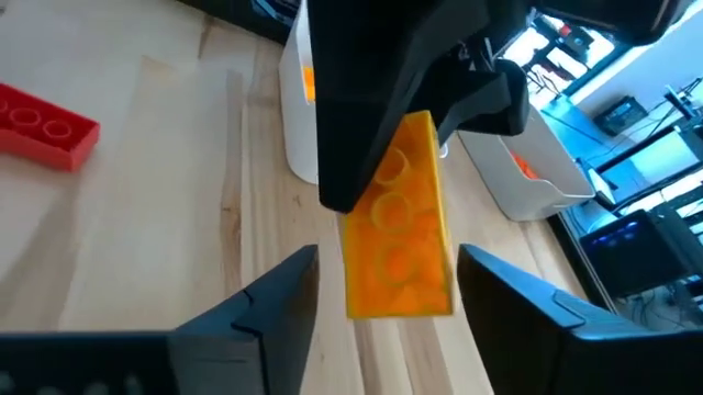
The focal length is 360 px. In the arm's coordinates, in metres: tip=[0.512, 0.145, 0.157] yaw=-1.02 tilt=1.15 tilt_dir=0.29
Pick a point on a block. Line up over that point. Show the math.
Block: at (398, 219)
Where the gripper would land: (392, 259)
Gap right in the image ≈ -0.006 m
Gap up in the image ≈ 0.006 m
Image right, in the arm's axes = (cos(yaw), sin(yaw)) = (cos(-1.02), sin(-1.02)) = (0.523, -0.852)
Image up, in the arm's axes = (-sin(yaw), cos(yaw)) = (0.852, 0.523)
Move = gap right · image right + gap up · image up = -0.006 · (0.523, -0.852) + 0.006 · (0.852, 0.523) = (0.002, 0.008) m
New position = tip + move = (0.512, 0.145) + (0.002, 0.008) = (0.514, 0.153) m
Length of the move = √(0.002² + 0.008²) = 0.008 m
Lined up before the move (within 0.02 m)? 0.008 < 0.02, so yes
